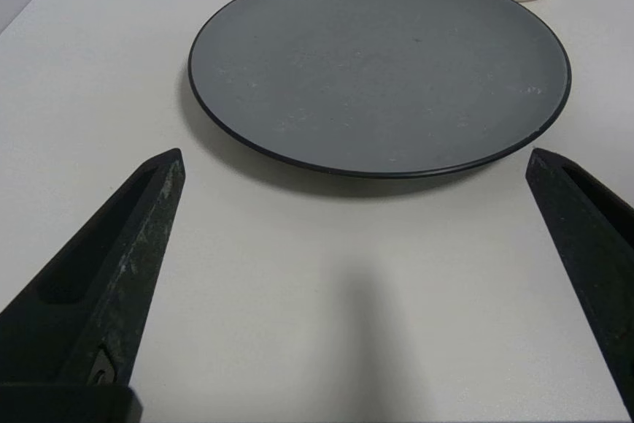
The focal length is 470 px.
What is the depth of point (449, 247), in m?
0.21
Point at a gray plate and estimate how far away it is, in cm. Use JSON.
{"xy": [377, 72], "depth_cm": 29.5}
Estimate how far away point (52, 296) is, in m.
0.08
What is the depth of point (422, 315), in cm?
19.2
